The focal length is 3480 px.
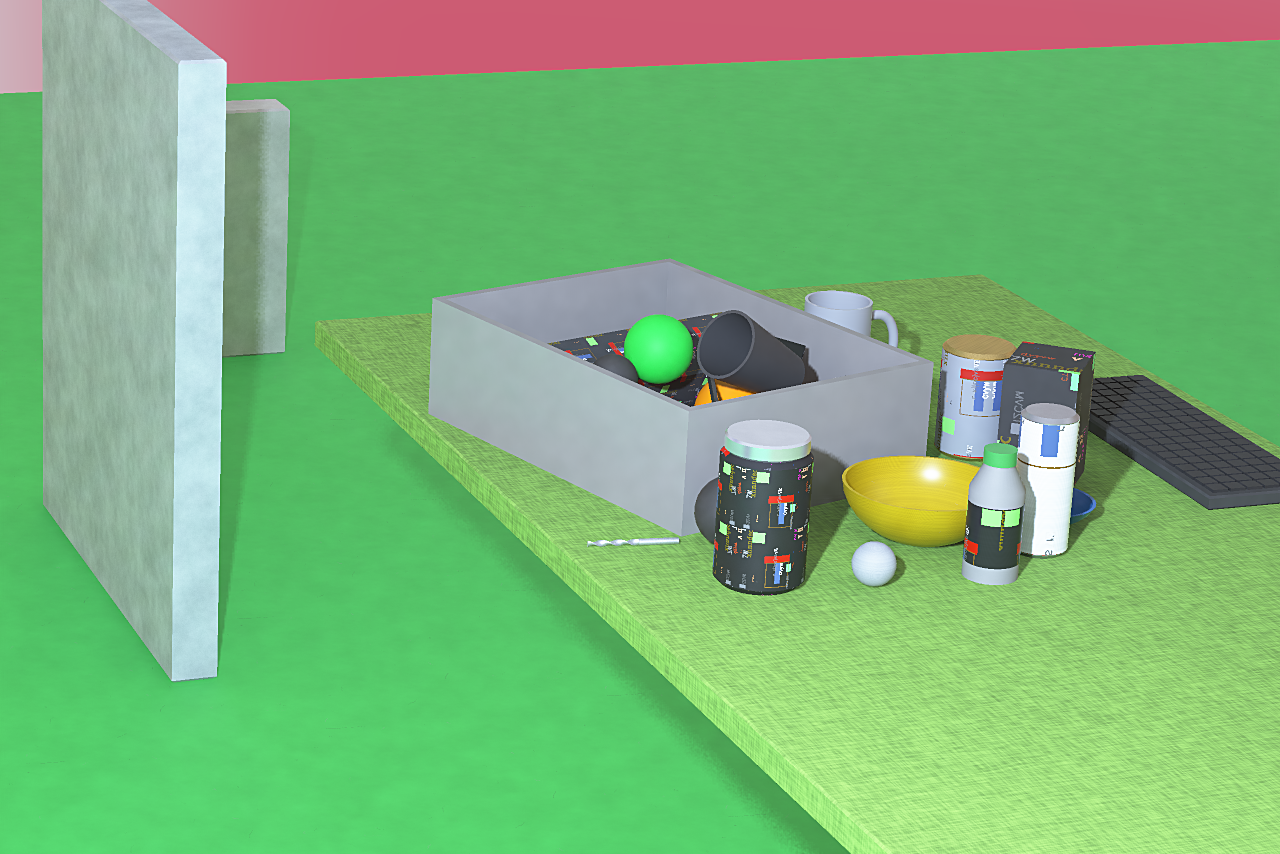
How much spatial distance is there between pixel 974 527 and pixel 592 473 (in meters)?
0.39

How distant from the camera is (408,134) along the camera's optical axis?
740.7cm

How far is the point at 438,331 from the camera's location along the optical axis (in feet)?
11.21

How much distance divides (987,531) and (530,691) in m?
1.60

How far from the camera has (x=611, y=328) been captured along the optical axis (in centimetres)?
356.1

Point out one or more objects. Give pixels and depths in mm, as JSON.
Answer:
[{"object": "jar", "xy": [763, 507], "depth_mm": 3000}, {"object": "keyboard", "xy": [1182, 444], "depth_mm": 3435}]

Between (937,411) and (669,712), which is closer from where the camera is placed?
(937,411)

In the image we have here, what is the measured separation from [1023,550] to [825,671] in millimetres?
351

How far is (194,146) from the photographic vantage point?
432.2 cm

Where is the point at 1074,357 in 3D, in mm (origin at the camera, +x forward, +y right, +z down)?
(3330, 416, -67)

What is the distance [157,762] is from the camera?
430.9 cm

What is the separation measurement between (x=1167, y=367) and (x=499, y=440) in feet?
9.65

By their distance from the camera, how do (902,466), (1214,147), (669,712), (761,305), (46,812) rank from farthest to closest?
(1214,147) → (669,712) → (46,812) → (761,305) → (902,466)

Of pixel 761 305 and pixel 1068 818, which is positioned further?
pixel 761 305

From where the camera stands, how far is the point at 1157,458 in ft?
11.15

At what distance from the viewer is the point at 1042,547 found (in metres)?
3.15

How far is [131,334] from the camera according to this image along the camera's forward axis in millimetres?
4592

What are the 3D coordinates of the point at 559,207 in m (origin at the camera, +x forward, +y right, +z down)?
(6.908, -0.160, -0.436)
